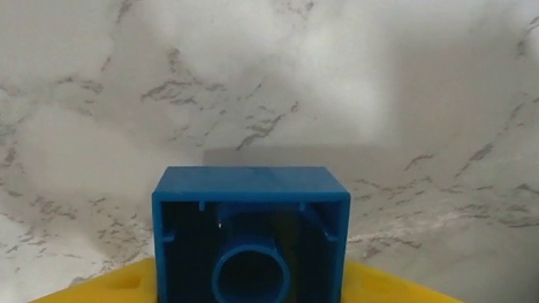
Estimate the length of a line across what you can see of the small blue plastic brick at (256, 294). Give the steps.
True size ≈ 3.1 cm
Endpoints: (159, 294), (340, 294)
Apparent size = 340 - 159 = 181 px
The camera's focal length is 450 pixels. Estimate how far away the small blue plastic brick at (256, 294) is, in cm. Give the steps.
Distance from the camera = focal length × true size / apparent size = 450 × 3.1 / 181 = 7.7 cm
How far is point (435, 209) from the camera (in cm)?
11.1
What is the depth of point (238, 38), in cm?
10.0
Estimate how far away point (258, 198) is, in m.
0.07
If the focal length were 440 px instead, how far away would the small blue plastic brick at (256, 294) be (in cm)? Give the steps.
Distance from the camera = focal length × true size / apparent size = 440 × 3.1 / 181 = 7.5 cm
